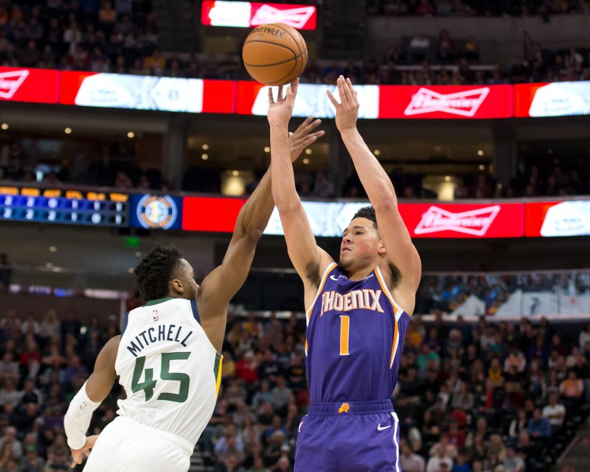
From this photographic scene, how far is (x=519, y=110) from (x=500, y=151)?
2.61 metres

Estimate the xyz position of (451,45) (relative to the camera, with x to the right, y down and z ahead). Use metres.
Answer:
(5.19, -6.32, 29.94)

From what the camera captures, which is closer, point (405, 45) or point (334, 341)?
point (334, 341)

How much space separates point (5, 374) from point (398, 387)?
309 inches

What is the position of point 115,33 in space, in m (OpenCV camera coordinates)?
(-5.89, -6.64, 29.72)

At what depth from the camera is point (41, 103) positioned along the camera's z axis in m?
27.0

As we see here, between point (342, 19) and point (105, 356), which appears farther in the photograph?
point (342, 19)

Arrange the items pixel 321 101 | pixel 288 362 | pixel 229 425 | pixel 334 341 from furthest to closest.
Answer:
pixel 321 101, pixel 288 362, pixel 229 425, pixel 334 341

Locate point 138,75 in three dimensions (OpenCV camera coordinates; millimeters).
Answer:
(-4609, -4723, 26672)

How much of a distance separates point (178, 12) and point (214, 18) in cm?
130

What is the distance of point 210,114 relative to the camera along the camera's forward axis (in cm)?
2823

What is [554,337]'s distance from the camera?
19.2 meters

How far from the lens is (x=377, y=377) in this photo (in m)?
4.59

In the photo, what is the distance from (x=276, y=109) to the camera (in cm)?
520

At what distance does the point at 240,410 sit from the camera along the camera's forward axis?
1692 cm

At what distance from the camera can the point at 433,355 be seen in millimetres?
19000

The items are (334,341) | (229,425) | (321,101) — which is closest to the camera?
(334,341)

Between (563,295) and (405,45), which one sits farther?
(405,45)

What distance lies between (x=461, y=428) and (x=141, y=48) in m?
17.5

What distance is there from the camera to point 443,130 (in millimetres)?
29031

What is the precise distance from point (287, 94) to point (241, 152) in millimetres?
27328

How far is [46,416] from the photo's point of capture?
660 inches

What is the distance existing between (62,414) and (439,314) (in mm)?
9048
